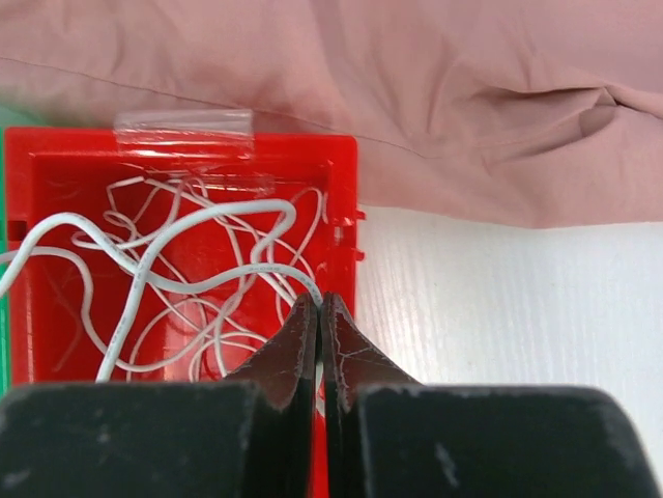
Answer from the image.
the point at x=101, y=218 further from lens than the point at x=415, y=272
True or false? false
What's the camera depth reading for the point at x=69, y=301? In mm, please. ~173 millimeters
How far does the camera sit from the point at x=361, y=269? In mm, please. ~235 millimeters
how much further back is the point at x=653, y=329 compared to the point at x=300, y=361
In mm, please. ~159 millimeters
